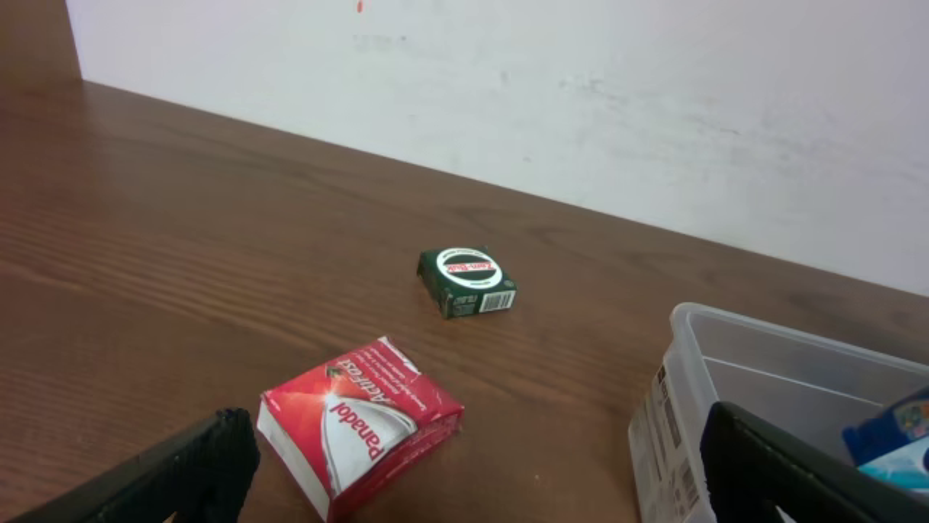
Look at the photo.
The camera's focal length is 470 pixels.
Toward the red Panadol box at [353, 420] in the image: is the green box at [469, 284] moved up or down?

down

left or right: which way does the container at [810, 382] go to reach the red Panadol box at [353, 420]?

left

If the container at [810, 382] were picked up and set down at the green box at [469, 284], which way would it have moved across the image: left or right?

left

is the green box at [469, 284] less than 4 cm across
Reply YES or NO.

NO

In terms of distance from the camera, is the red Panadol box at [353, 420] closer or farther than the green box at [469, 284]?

closer

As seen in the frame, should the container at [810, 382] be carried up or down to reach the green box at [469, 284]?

up

